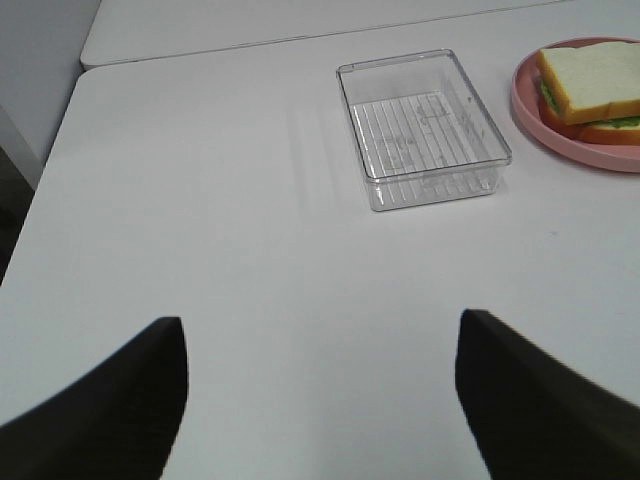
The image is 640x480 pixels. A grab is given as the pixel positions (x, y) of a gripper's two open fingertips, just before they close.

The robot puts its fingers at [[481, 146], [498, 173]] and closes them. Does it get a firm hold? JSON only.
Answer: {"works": false, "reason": "too_narrow"}

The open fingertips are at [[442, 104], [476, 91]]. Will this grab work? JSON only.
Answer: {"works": true}

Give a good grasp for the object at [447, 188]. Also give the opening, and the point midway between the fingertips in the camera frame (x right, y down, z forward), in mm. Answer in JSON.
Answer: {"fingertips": [[446, 122], [493, 114]], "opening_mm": 50, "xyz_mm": [159, -105, 521]}

